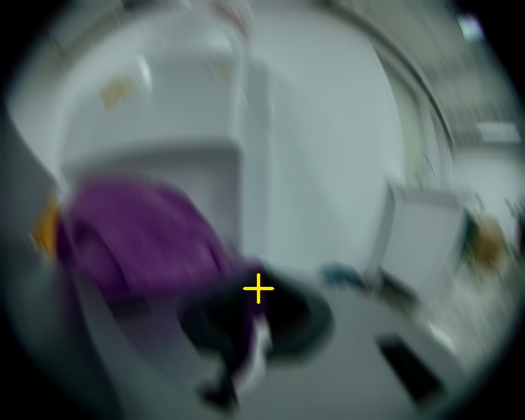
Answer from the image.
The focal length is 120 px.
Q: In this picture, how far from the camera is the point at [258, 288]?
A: Roughly 10.2 cm.
